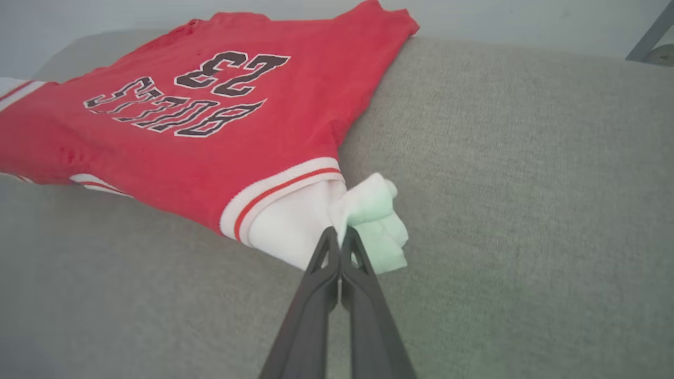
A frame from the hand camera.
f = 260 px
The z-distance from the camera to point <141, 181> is 0.179m.
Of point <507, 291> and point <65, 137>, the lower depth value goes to point <507, 291>.
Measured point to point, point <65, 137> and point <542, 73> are 0.414m apart.
